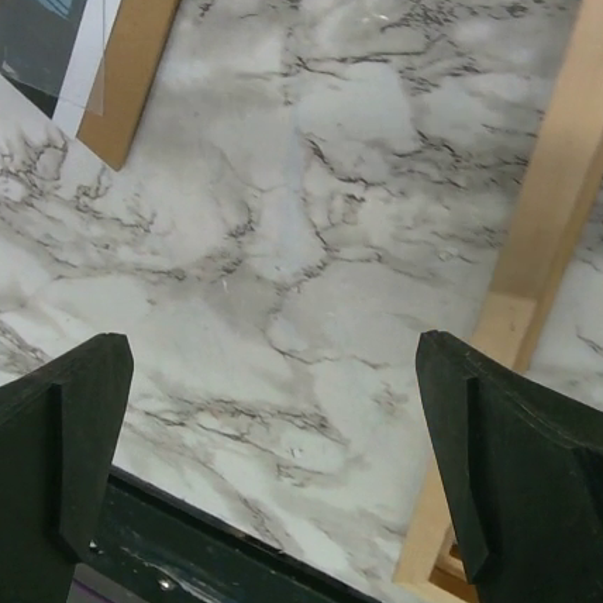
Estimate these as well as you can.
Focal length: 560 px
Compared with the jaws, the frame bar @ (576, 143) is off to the right.
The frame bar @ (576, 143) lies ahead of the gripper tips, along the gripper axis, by 3.5 centimeters.
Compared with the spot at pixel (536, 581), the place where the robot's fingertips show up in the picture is higher.
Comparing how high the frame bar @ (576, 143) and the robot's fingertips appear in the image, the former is higher.
